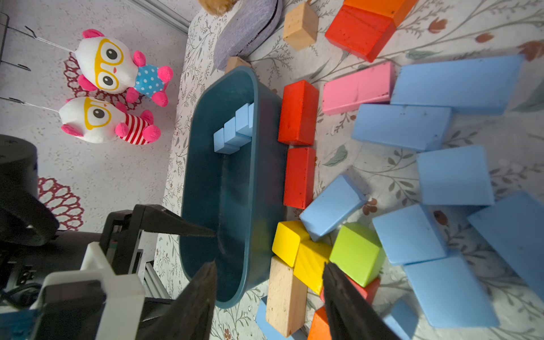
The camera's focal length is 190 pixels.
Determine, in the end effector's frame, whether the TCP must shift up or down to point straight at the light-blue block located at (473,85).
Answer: Up.
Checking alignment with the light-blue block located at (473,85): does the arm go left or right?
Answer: Right.
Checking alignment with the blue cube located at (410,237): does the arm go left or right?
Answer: Right.
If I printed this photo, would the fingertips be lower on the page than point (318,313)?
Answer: No.
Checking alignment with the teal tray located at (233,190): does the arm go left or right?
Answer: Left.
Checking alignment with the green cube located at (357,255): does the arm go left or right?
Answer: Right.
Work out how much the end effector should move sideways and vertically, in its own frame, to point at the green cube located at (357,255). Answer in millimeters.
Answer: Right by 64 millimeters and down by 30 millimeters.
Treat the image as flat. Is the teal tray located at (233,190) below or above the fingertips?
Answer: Above.
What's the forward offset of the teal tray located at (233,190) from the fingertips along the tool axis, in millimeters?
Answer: 197 millimeters.
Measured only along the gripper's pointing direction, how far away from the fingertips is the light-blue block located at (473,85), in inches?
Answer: 2.6 inches.
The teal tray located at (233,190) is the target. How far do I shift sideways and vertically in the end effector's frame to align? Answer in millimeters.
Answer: Left by 62 millimeters and down by 82 millimeters.
